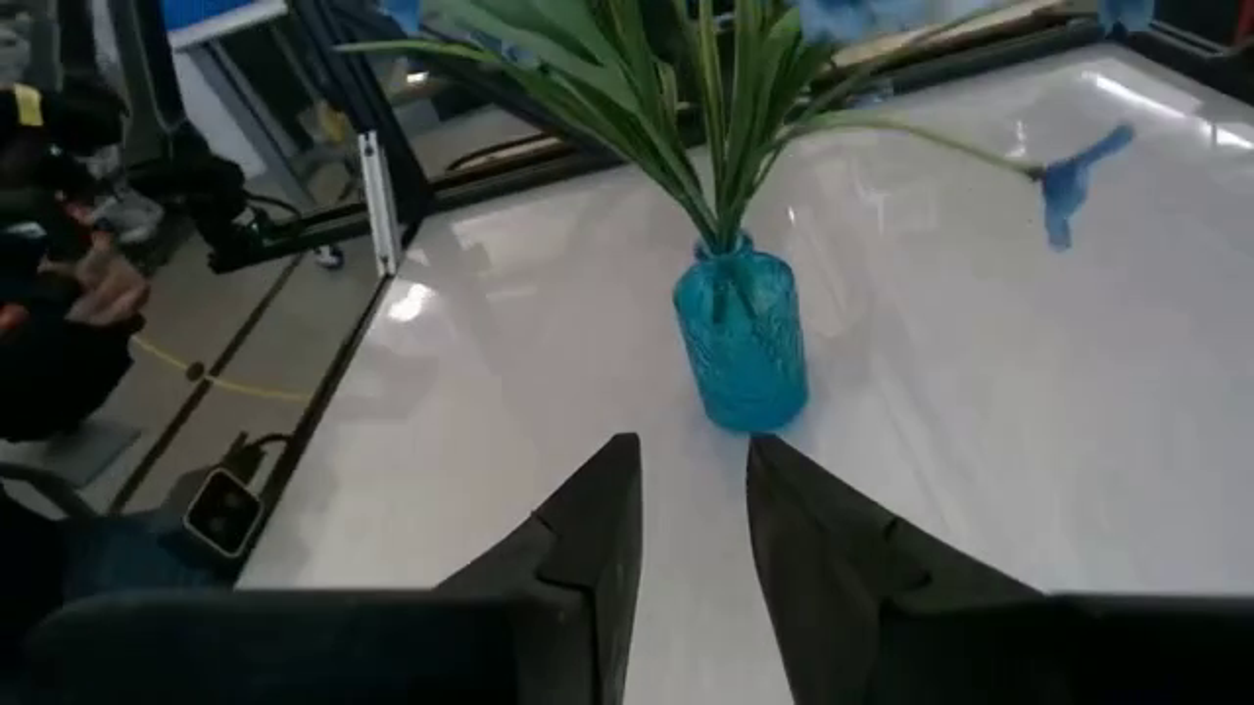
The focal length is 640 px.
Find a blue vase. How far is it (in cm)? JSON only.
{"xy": [737, 314], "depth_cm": 32.2}
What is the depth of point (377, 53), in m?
0.631
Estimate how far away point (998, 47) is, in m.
0.629
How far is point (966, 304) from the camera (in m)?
0.398
